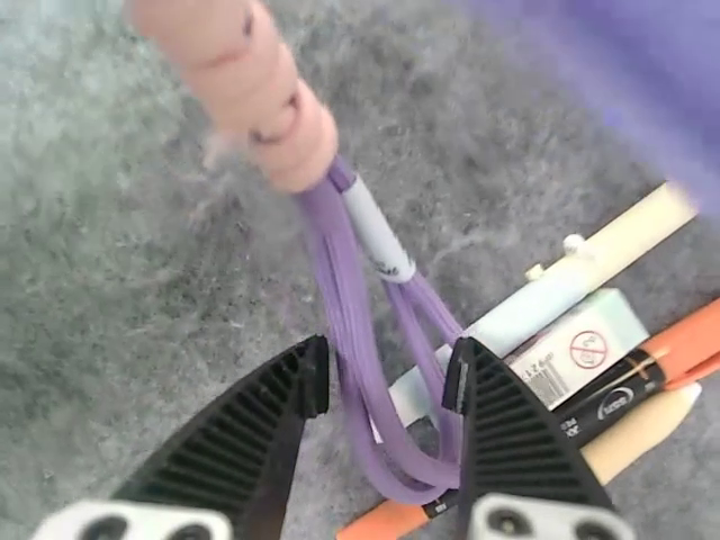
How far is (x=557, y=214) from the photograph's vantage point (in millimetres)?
147

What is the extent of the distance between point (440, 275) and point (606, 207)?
0.173ft

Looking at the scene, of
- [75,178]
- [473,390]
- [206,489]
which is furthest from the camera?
[75,178]

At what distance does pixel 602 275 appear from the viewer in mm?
140

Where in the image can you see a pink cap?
(243, 80)

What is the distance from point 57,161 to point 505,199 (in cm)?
12.4

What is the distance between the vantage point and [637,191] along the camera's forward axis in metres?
0.149

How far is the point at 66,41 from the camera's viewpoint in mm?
138

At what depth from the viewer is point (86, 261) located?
0.453 feet

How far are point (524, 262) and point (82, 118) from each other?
0.129 m

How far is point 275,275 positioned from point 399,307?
0.119ft

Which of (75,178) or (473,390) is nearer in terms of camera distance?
(473,390)

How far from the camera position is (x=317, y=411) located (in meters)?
0.119

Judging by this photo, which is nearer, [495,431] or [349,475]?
[495,431]

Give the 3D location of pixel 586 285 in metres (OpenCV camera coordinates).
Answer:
(0.059, 0.004, 0.139)

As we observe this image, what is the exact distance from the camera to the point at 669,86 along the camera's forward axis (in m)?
0.150

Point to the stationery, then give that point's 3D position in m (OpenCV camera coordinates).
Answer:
[563,357], at (0.050, 0.022, 0.132)

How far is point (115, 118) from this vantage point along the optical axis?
139 millimetres

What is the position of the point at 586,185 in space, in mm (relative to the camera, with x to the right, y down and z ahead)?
(63, -25, 148)
